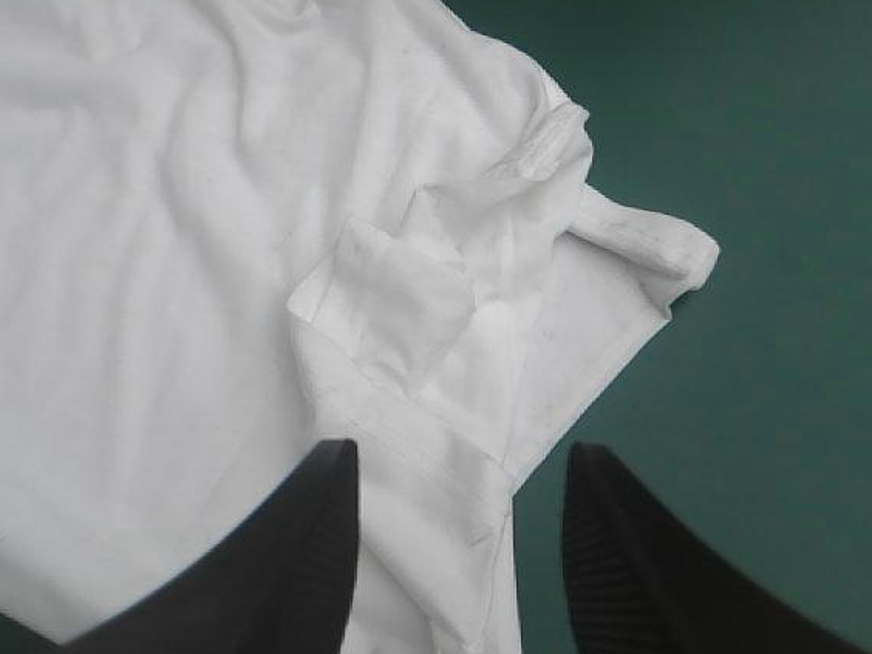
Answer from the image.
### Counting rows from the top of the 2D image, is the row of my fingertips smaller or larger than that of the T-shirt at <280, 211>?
The row number is larger for the fingertips.

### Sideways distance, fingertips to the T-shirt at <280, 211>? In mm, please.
Close to 81 mm to the left.

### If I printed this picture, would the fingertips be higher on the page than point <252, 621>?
Yes.

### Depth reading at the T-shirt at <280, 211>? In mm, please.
Roughly 353 mm from the viewpoint.

